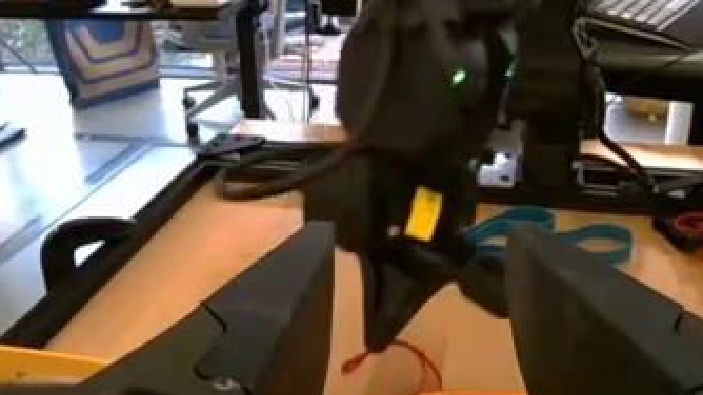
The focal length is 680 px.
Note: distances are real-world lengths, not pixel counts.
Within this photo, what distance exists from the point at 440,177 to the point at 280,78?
8.545ft

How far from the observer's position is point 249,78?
240.1 cm

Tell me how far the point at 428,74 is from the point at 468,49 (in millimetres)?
27

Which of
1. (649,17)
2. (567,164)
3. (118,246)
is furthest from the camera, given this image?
(649,17)

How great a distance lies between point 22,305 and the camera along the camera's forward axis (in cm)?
202.9

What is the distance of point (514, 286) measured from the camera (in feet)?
0.33

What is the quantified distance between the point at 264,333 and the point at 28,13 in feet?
7.42

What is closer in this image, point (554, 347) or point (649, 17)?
point (554, 347)

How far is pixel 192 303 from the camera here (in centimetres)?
55.6

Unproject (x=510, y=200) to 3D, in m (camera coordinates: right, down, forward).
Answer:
(0.157, 0.002, 0.675)

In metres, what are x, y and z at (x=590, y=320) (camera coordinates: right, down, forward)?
(0.026, 0.013, 0.076)

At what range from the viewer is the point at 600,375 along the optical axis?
0.07 m

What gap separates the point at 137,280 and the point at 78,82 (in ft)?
10.20

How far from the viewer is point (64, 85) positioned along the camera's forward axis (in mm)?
3466

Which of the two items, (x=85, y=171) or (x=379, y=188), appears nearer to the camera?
(x=379, y=188)

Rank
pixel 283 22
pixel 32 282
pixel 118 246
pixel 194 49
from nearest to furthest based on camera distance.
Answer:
pixel 118 246 < pixel 32 282 < pixel 283 22 < pixel 194 49

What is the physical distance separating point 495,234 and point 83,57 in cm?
317.2

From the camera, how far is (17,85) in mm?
3687

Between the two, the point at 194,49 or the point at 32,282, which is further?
the point at 194,49

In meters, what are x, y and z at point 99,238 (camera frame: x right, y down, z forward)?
(-0.220, 0.035, 0.605)

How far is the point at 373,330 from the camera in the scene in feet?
1.43

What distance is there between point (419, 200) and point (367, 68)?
3.37 inches

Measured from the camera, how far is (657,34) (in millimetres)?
903
